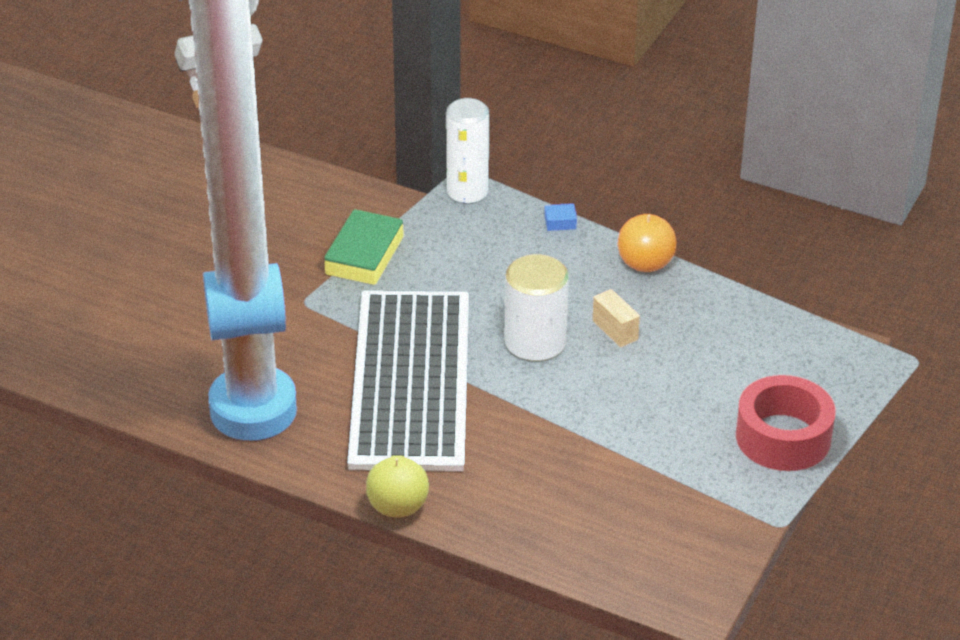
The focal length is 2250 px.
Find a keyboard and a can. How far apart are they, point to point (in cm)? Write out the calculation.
Keyboard: at (410, 380), depth ≈ 263.9 cm
Can: at (467, 150), depth ≈ 285.9 cm
Gap in the image plane ≈ 29.3 cm
Depth gap = 285.9 - 263.9 = 22.0 cm
Total distance = √(gap in the image plane² + depth gap²) = √(29.3² + 22.0²) = 36.6 cm
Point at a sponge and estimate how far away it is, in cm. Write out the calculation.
Location: (364, 247)
Edges: (339, 232), (388, 260)
Size in pixels = √((388 - 339)² + (260 - 232)²) = 56 px
True size ≈ 7.4 cm
Distance = focal length × true size / size in pixels = 2250 × 7.4 / 56 = 297.3 cm
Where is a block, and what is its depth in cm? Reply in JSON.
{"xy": [560, 217], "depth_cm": 286.9}
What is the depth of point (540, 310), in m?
2.631
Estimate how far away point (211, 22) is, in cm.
224.1
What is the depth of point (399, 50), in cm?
398.2
